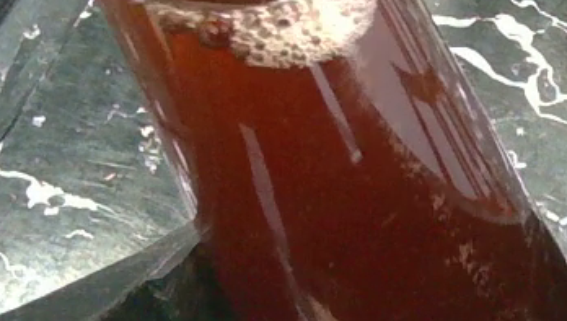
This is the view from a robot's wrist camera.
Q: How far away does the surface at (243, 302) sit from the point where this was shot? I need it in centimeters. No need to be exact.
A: 11
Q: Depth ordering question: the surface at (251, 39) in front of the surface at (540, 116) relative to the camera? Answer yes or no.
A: Yes.
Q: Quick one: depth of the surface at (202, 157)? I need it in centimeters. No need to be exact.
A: 9
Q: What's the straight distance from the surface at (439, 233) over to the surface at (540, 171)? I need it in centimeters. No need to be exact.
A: 24
